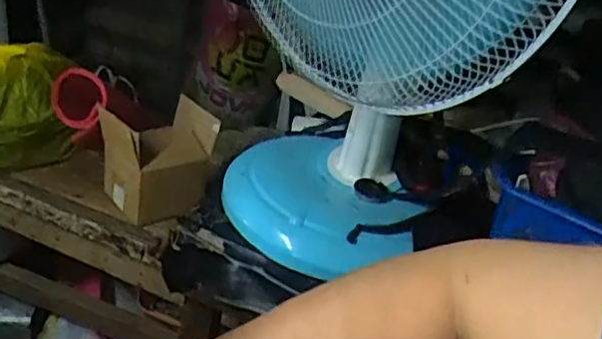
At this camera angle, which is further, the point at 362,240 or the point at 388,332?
the point at 362,240

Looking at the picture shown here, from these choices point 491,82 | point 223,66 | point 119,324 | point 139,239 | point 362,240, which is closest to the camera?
point 491,82

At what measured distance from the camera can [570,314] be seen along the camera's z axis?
0.313 m

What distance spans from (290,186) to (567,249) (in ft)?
1.449

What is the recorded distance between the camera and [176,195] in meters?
1.006

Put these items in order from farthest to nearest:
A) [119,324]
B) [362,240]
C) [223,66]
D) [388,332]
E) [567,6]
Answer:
[223,66] > [119,324] > [362,240] > [567,6] > [388,332]

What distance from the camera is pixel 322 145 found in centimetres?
87.7

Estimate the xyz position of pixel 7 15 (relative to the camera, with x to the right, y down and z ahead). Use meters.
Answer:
(-0.970, -0.510, 2.006)

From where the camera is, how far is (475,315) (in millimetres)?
342

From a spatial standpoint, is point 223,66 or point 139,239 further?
point 223,66

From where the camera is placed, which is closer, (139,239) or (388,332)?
(388,332)

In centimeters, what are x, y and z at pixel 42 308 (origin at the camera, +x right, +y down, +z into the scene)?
(-51.9, 27.9, 121.1)

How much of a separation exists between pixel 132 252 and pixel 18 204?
244mm

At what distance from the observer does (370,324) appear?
36.5 cm

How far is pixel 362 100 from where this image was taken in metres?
0.609

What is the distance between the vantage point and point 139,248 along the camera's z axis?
3.261 ft

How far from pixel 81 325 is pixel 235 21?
1.151 m

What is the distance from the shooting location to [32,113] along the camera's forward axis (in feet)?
3.395

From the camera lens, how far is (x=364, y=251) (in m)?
0.686

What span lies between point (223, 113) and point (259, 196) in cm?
146.6

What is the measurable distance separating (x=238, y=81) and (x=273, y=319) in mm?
1716

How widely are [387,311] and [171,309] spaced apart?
790 millimetres

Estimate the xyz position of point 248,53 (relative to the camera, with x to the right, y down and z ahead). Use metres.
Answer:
(-0.170, -0.375, 2.008)
